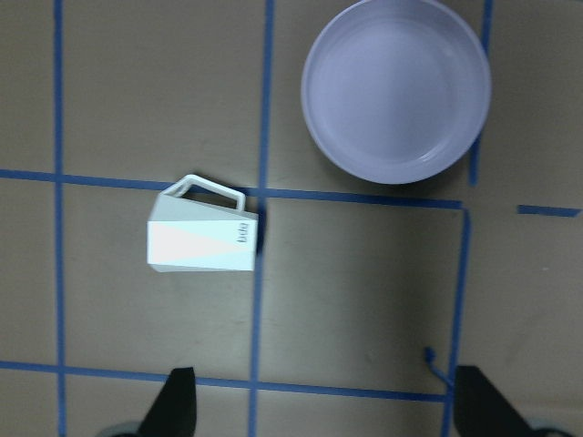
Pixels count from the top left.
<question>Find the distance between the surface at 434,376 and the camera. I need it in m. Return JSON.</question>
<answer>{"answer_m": 0.515}</answer>
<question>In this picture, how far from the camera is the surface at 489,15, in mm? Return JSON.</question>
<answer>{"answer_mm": 459}</answer>
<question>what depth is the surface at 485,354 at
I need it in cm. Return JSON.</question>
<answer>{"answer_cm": 51.0}</answer>
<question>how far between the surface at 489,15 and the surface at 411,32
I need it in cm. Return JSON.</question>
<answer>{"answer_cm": 8.9}</answer>
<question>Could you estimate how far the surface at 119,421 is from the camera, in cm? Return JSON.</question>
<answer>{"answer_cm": 53.2}</answer>
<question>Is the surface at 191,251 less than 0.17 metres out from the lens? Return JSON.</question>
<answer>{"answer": false}</answer>
